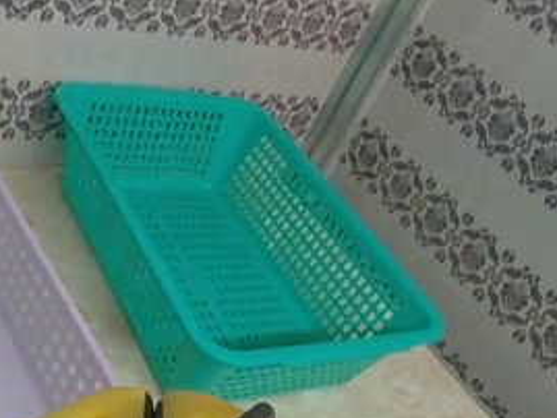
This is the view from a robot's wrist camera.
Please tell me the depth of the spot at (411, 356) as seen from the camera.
86.5 centimeters
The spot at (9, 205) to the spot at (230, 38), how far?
33.9 centimeters
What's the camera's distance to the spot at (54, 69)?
75.5 centimeters
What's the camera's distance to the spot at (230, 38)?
86.5 centimeters
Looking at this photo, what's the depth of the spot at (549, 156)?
86.8 centimeters
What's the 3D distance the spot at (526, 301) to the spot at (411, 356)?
13.7 centimeters
